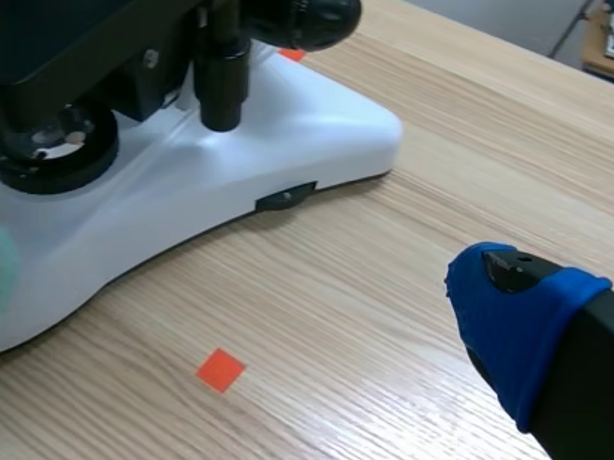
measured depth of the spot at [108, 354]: 30.2 cm.
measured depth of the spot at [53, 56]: 16.1 cm.
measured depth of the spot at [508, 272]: 10.1 cm.
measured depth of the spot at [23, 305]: 26.7 cm.
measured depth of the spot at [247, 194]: 34.2 cm.
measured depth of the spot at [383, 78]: 47.6 cm.
